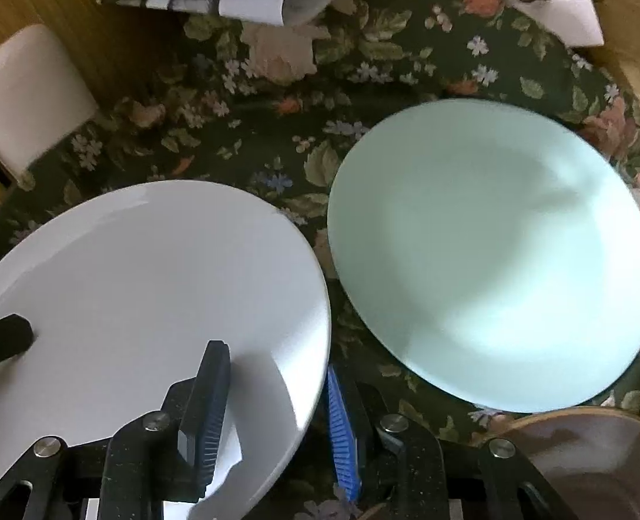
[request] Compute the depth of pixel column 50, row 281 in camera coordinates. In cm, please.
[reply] 15.2 centimeters
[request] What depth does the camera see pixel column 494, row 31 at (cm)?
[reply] 15.6 centimeters
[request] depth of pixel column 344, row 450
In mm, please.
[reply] 79 millimeters
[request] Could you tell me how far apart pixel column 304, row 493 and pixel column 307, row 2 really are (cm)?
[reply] 20.0 centimeters
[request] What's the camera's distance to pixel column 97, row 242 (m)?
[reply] 0.162 meters
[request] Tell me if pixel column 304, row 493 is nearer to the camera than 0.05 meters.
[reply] no
